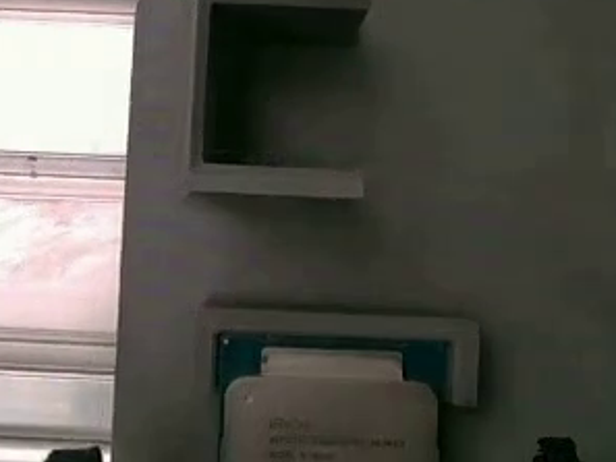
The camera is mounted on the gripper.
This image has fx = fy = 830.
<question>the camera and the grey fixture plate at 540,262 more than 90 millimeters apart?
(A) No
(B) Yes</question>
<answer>(B) Yes</answer>
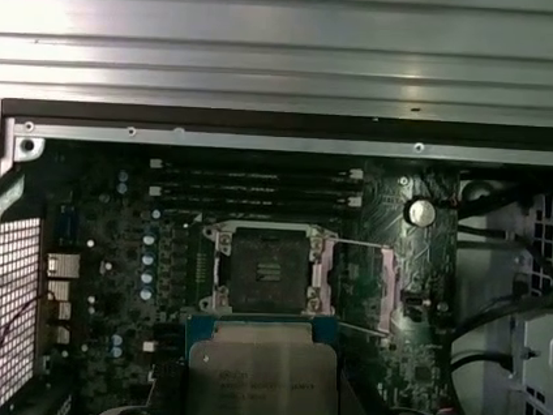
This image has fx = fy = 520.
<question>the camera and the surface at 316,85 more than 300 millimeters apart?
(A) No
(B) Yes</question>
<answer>(B) Yes</answer>
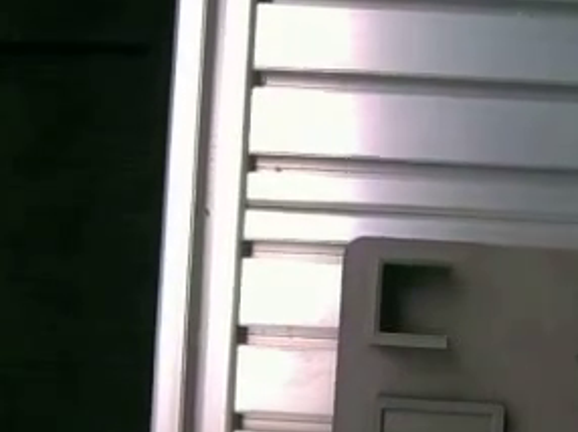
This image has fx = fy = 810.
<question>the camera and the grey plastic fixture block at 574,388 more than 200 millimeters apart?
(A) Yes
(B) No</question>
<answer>(A) Yes</answer>
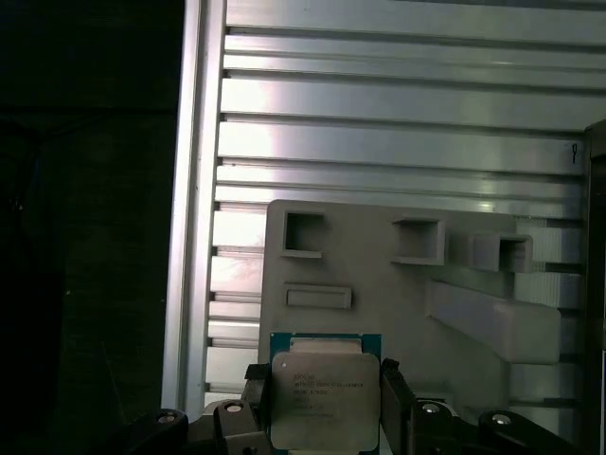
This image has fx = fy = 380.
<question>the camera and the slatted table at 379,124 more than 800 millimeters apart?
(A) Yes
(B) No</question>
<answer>(B) No</answer>
